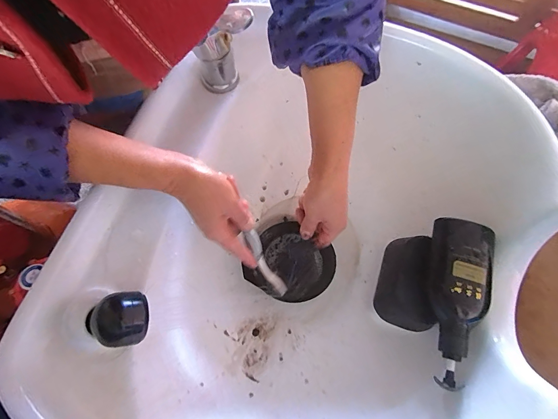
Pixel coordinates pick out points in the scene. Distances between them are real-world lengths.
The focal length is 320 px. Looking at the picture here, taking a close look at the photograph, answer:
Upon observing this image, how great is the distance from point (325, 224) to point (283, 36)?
0.21 meters

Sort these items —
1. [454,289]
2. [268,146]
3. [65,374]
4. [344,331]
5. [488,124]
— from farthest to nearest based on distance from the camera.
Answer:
[268,146] → [344,331] → [488,124] → [454,289] → [65,374]

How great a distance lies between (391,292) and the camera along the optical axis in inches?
16.89

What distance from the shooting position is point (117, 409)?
31.7cm

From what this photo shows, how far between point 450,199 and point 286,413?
37.6 cm

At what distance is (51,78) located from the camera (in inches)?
8.46

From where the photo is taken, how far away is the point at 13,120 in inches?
10.03

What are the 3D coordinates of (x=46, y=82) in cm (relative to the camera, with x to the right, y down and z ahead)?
(-16.0, -8.8, 22.1)

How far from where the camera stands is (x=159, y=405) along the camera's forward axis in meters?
0.34

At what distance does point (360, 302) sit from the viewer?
1.623ft

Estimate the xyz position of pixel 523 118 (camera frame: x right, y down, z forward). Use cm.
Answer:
(30.1, -11.1, 39.4)

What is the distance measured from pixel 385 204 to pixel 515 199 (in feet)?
0.59

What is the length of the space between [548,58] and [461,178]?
0.90 metres

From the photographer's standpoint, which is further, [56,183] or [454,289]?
[454,289]

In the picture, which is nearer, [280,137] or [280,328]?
[280,328]

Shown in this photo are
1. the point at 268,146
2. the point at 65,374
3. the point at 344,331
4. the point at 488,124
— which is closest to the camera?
the point at 65,374

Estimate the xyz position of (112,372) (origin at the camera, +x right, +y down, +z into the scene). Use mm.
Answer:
(-170, 167, 328)

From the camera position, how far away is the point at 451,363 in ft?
1.21

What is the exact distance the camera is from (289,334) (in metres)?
0.48

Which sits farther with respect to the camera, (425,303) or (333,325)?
(333,325)

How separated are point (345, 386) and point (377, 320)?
101mm

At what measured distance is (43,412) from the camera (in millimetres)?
291

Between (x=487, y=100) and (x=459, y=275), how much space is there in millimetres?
231
